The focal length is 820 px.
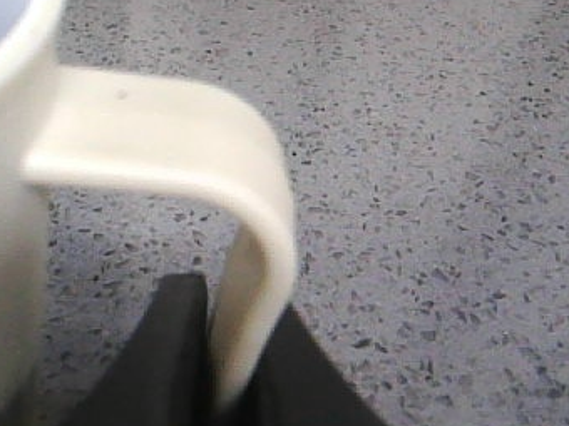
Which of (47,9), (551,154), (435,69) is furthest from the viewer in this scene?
(435,69)

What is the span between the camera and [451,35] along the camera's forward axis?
27.1 cm

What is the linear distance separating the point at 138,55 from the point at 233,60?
0.028m

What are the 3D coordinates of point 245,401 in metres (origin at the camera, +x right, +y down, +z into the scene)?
(-0.004, 0.021, 0.093)

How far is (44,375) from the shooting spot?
15.6 centimetres

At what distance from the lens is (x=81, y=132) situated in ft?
0.241

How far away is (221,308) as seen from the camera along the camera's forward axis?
0.090 metres

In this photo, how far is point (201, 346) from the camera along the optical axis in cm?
9.4

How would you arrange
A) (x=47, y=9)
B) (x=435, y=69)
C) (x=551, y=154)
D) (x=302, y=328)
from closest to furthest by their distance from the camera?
(x=47, y=9)
(x=302, y=328)
(x=551, y=154)
(x=435, y=69)

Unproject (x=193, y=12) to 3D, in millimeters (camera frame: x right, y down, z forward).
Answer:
(-29, -65, 260)

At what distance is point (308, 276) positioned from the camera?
184 mm

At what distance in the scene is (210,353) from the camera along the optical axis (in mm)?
94

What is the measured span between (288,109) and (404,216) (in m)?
0.048

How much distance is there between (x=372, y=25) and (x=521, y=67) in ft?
0.157

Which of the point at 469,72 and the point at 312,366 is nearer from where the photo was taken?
the point at 312,366

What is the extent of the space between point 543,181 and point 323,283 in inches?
2.86

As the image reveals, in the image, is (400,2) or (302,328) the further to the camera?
(400,2)

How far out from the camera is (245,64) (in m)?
0.242

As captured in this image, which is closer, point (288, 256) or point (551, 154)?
point (288, 256)

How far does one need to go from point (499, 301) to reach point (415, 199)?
0.034m

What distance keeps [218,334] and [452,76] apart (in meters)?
0.180

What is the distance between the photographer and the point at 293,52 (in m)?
0.251

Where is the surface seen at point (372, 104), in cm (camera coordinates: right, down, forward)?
(2.5, -3.1, 23.6)
